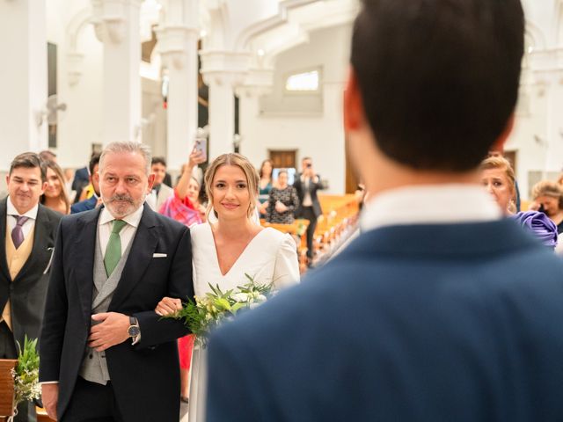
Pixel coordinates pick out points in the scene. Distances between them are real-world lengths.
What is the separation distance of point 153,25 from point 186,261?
72.8 feet

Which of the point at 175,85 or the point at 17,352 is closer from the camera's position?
the point at 17,352

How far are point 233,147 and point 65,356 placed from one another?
1765cm

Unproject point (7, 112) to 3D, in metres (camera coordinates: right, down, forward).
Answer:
(-3.21, -1.16, 9.39)

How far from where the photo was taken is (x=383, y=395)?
0.84 m

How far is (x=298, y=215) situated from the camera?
14398 mm

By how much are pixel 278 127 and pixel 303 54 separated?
3.17m

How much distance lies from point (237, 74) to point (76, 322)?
16.8 m

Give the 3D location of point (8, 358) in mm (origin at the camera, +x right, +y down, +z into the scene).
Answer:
(-1565, 844, 4594)

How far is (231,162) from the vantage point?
4.07 m

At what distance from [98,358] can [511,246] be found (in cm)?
264

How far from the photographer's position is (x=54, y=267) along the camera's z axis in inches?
132

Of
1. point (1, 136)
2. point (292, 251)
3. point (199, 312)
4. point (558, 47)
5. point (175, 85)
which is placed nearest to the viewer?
point (199, 312)

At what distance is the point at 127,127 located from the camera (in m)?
12.6

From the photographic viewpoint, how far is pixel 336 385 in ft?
2.75

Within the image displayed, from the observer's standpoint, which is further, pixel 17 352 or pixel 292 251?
pixel 17 352

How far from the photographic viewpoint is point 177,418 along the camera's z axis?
3457 millimetres

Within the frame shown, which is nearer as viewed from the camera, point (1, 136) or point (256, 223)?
point (256, 223)

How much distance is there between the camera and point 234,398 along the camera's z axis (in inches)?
33.1

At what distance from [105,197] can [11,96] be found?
6577mm

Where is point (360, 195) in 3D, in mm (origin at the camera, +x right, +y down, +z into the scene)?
(357, -70, 3633)

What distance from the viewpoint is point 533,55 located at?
25.1m

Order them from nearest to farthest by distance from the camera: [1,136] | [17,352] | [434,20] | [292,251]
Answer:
1. [434,20]
2. [292,251]
3. [17,352]
4. [1,136]
